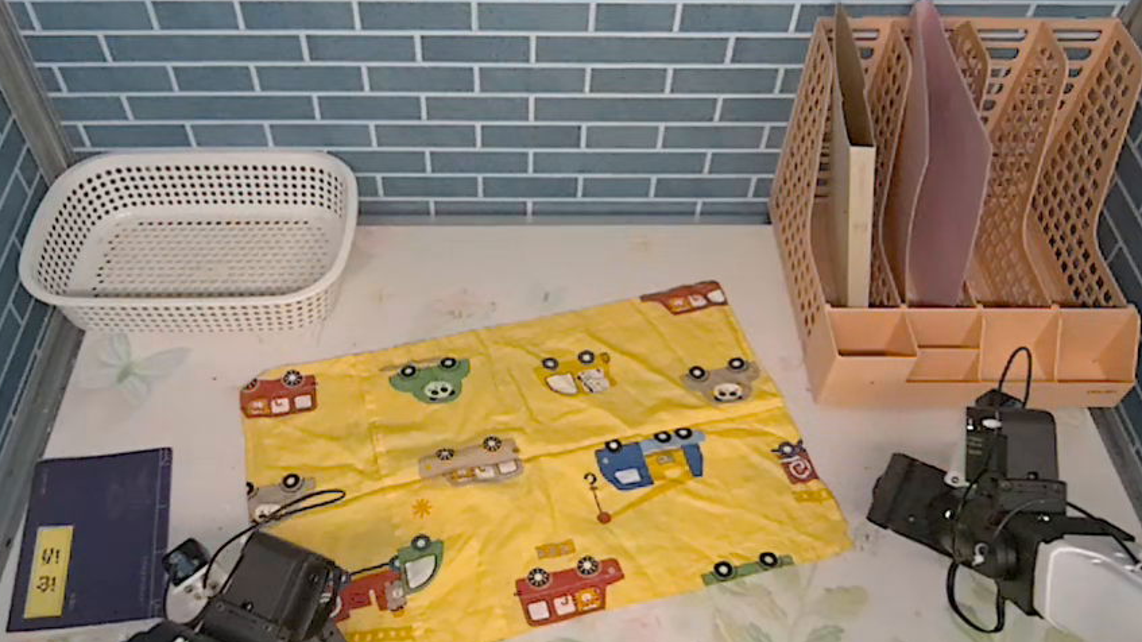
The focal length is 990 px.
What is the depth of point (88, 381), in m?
1.084
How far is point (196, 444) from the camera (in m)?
1.021
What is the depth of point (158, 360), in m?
1.096
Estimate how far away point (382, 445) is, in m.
1.015
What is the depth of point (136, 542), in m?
0.952
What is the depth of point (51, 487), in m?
0.980
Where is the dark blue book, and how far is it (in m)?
(88, 555), 0.939 m
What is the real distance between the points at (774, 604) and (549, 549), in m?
0.215
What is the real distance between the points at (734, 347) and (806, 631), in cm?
32.6
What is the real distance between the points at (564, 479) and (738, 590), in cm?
19.7
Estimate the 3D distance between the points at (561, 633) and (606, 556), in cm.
8.5
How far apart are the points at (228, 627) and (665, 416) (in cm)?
52.7
